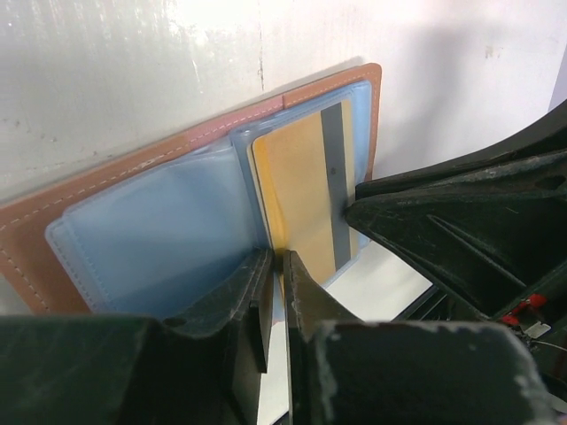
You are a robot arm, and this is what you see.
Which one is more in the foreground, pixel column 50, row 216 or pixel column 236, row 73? pixel column 50, row 216
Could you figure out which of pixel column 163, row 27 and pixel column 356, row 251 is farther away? pixel column 356, row 251
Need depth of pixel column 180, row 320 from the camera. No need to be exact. roughly 8 centimeters
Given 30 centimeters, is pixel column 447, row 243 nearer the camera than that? yes
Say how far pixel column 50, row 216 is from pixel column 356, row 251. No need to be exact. roughly 15 centimeters
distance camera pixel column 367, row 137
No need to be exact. roughly 18 centimeters
